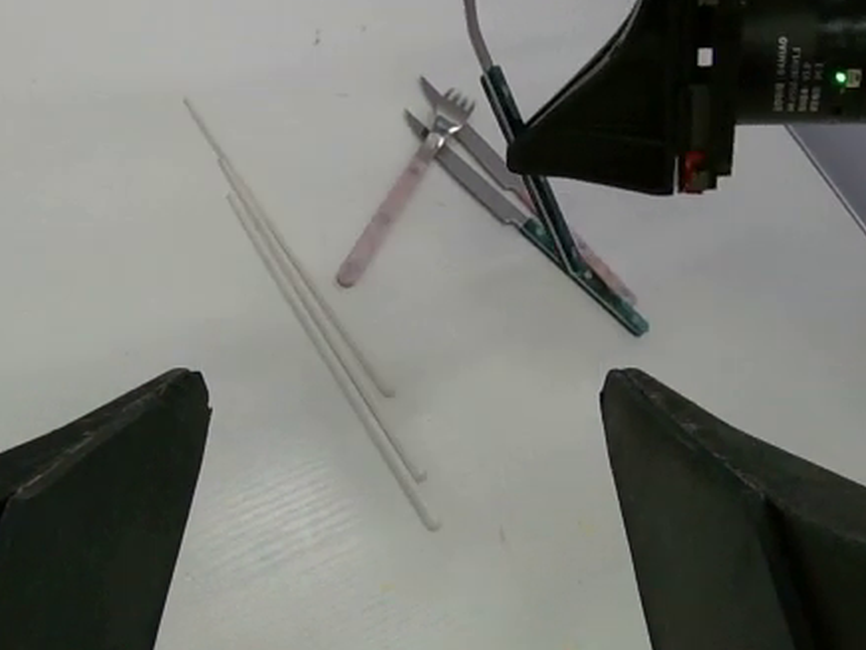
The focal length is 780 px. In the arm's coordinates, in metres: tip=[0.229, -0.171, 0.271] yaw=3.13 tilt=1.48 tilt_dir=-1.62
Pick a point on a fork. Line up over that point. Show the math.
Fork: pixel (447, 122)
Going straight down, the gripper lands at: (207, 627)
Offset right in the image ~ 0.116 m
Offset up in the image ~ 0.351 m
Image right, in the arm's axes = (cos(yaw), sin(yaw)) = (cos(3.13), sin(3.13)) = (-1.000, 0.012)
Image up, in the arm's axes = (-sin(yaw), cos(yaw)) = (-0.012, -1.000)
Move = offset right * image right + offset up * image up = 0.116 * (-1.000, 0.012) + 0.351 * (-0.012, -1.000) = (-0.120, -0.350) m
Target = tip + move = (0.229, -0.171) + (-0.120, -0.350) = (0.109, -0.521) m
Distance to move = sqrt((-0.120)**2 + (-0.350)**2) = 0.370 m
Lined up before moving (within 0.02 m)? 0.370 >= 0.02, so no
